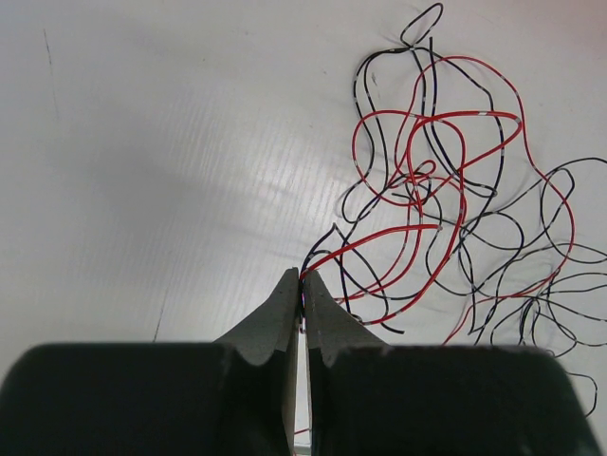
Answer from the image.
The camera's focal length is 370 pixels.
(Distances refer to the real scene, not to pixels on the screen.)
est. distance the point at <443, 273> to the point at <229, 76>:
0.209 m.
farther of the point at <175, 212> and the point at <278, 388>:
The point at <175, 212>.
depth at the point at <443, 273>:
0.288 m.
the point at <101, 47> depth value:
0.207 m.
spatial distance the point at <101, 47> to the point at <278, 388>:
0.220 m.
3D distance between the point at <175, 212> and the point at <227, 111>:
0.070 m.
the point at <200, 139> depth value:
0.229 m.
